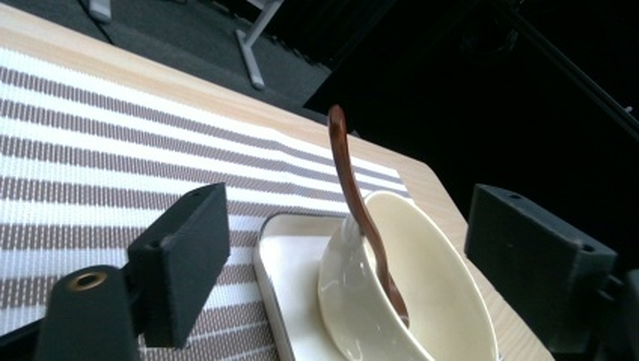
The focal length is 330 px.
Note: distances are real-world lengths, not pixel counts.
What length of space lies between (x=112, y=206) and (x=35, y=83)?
82mm

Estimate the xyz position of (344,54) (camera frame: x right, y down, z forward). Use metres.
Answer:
(0.199, -1.011, 2.619)

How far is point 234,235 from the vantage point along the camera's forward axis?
202mm

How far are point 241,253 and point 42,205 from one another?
0.099m

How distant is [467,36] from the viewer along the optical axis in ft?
4.695

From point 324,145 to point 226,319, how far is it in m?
0.230

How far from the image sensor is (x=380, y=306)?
0.498 ft

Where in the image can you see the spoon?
(354, 203)

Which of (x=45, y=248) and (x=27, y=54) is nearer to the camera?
(x=45, y=248)

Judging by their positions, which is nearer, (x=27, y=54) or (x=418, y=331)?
(x=27, y=54)

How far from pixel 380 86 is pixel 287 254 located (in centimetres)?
147.5

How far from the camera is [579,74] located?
1.073 metres

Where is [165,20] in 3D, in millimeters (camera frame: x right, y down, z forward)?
(-757, -788, 1592)

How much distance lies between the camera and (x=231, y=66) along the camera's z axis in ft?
5.682

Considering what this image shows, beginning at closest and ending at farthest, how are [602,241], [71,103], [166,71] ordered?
[71,103], [166,71], [602,241]

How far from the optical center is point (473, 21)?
1375 mm

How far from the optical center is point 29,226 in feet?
0.440

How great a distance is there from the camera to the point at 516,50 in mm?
1284
